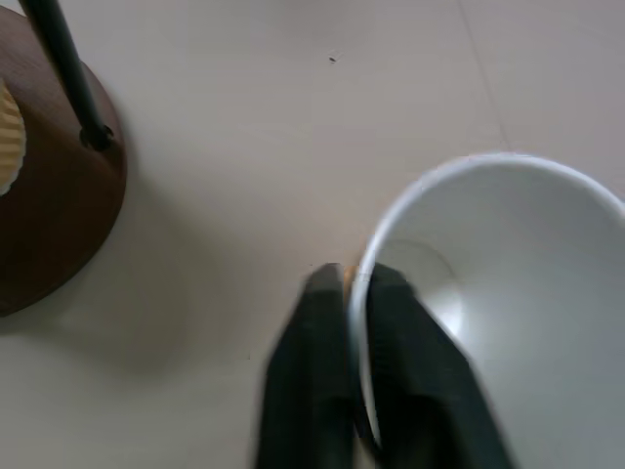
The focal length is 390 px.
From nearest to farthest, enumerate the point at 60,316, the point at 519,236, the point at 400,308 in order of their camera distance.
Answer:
the point at 400,308 → the point at 519,236 → the point at 60,316

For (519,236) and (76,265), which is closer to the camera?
(519,236)

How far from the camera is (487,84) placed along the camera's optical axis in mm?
218

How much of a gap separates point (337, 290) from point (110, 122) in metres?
0.118

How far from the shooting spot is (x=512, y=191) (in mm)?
90

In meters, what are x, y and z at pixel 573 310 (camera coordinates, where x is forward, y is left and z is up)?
(0.105, -0.072, -0.020)

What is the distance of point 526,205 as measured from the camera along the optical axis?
0.094m

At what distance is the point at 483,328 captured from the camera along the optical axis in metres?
0.133

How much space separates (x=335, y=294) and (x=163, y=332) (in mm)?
91

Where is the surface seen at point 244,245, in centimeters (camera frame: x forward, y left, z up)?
(15.7, 2.5, -0.4)

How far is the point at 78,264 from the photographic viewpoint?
5.36 inches

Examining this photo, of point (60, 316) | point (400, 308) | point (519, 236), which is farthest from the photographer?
point (60, 316)

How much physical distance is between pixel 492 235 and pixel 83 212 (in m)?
0.137

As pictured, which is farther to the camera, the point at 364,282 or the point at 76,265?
the point at 76,265

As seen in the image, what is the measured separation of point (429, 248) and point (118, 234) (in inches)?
4.48

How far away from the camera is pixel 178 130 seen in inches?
6.18

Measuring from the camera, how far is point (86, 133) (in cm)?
13.3

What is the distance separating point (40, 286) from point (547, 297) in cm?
16.1

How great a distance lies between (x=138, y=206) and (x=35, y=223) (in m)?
0.034

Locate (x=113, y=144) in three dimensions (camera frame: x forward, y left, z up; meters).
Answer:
(0.144, 0.072, 0.034)

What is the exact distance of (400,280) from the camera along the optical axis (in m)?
0.076

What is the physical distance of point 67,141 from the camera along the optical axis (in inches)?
5.44
